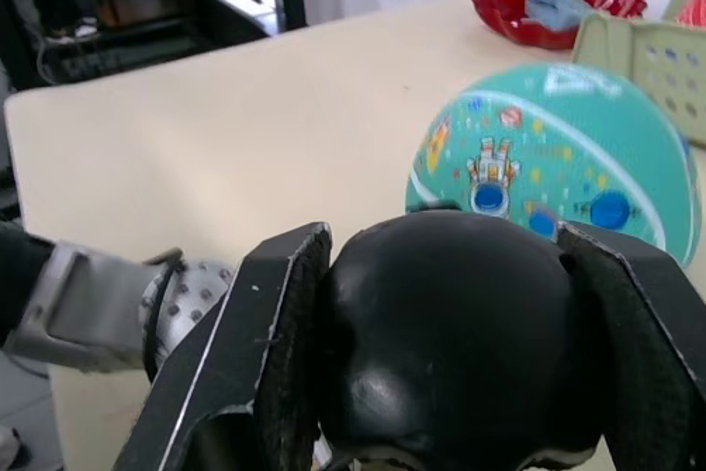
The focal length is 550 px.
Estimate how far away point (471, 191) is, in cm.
26.2
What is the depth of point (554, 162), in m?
0.250
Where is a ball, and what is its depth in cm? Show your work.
Location: (547, 144)
Endpoints: (434, 122), (696, 182)
Apparent size = √((696 − 434)² + (182 − 122)²) = 269 px
Actual size ≈ 13.2 cm
Depth = focal length × actual size ÷ apparent size = 550 × 13.2 ÷ 269 = 27.0 cm
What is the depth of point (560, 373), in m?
0.071
